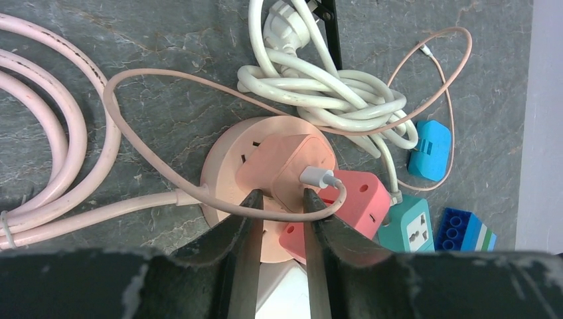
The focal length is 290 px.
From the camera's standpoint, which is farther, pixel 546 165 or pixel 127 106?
pixel 546 165

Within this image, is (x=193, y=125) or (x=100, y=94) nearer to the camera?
(x=100, y=94)

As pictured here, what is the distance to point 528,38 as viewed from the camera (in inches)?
20.00

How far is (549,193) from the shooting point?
525mm

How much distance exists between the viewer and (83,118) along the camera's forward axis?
0.140 m

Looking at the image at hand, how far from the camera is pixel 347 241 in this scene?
0.083m

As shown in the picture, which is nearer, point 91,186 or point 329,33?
point 91,186

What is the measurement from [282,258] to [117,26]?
0.568 feet

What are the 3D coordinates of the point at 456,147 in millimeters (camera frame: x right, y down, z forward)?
(230, -17, 386)

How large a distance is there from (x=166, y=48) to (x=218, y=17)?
0.140 feet

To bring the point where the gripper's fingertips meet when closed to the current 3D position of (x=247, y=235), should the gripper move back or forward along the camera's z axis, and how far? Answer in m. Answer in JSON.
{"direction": "back", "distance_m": 0.060}

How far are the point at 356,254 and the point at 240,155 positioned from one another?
0.385ft

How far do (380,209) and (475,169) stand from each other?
338 millimetres

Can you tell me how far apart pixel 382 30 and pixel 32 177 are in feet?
0.973

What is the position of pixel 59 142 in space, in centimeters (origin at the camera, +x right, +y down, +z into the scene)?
(-11.3, -0.9, 14.1)

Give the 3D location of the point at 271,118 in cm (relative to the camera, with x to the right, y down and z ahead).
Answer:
(-0.9, -2.7, 18.5)

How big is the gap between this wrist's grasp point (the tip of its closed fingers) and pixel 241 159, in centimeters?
4.2

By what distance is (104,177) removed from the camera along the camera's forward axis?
0.481 ft

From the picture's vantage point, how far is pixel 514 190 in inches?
20.53

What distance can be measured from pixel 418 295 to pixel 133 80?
179 mm

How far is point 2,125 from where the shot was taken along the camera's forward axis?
13.5 cm

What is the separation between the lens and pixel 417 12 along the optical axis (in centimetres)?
31.5

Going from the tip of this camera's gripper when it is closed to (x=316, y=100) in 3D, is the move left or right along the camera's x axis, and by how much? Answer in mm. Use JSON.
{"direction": "right", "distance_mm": 20}

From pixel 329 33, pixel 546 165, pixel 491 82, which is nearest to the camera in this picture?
pixel 329 33

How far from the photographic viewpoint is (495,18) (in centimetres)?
42.8

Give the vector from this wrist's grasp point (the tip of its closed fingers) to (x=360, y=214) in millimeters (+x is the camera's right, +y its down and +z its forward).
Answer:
(43, 12, 11)

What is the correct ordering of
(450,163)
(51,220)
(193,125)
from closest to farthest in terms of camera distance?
(51,220)
(193,125)
(450,163)
